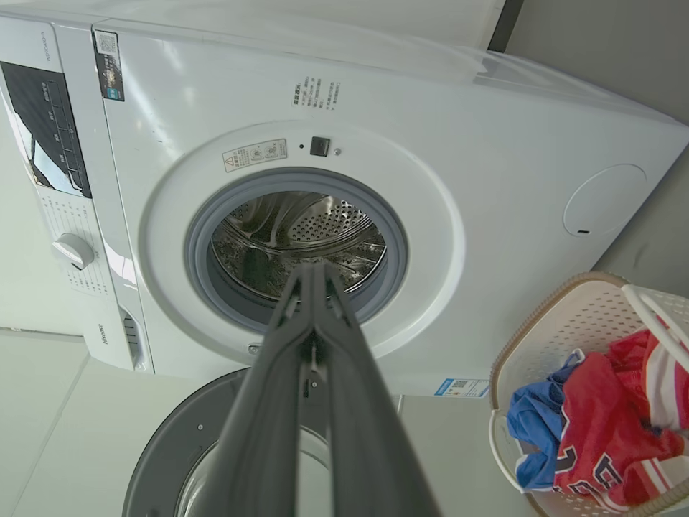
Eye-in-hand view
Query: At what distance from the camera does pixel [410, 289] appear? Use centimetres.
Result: Pixel [410, 289] sits 59.9 cm from the camera.
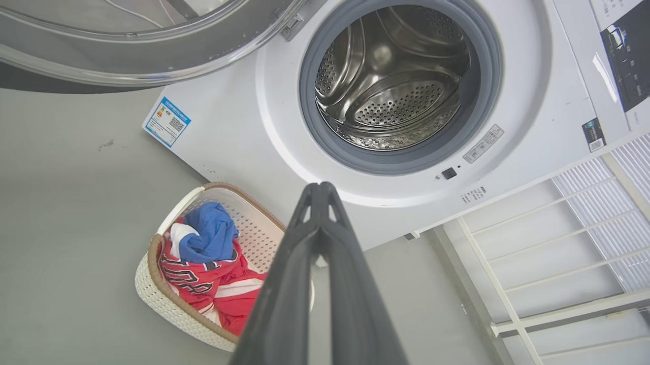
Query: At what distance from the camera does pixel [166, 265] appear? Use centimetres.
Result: Pixel [166, 265] sits 38.4 cm from the camera.
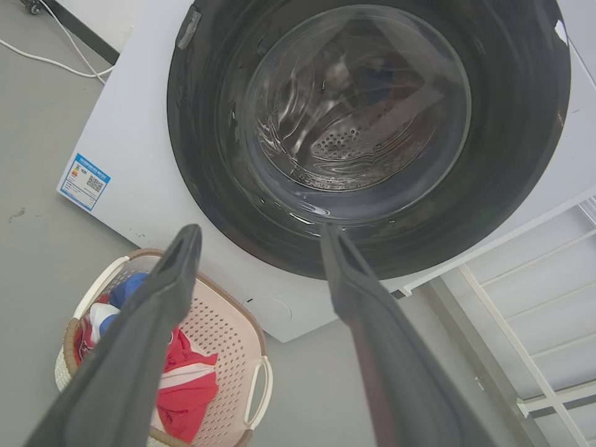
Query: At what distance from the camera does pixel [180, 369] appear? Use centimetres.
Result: Pixel [180, 369] sits 49.7 cm from the camera.
